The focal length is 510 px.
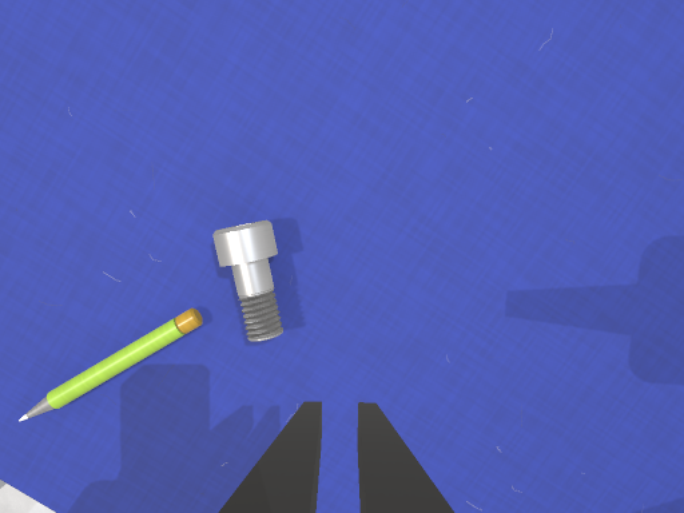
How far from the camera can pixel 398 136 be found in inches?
8.81

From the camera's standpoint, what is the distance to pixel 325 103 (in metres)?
0.222

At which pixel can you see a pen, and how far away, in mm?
(118, 362), 226 mm

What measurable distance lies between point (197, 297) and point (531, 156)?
0.161m

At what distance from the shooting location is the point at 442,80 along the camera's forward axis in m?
0.221

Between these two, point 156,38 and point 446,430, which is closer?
point 156,38

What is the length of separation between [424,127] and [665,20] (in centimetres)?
11.2

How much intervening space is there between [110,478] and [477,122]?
23.5 centimetres

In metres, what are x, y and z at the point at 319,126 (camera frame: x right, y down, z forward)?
(-0.010, -0.057, 0.223)

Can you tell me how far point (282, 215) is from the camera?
22.7 centimetres

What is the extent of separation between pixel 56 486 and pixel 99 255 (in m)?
0.113

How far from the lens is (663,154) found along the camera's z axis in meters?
0.225

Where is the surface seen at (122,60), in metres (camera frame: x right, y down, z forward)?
(-0.094, -0.084, 0.219)

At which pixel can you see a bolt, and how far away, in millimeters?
(251, 274), 210 millimeters

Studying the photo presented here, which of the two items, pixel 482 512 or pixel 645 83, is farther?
pixel 482 512

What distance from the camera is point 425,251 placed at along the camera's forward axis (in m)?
0.230

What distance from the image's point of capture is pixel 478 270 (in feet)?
0.757

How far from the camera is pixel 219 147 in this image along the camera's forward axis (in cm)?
22.4
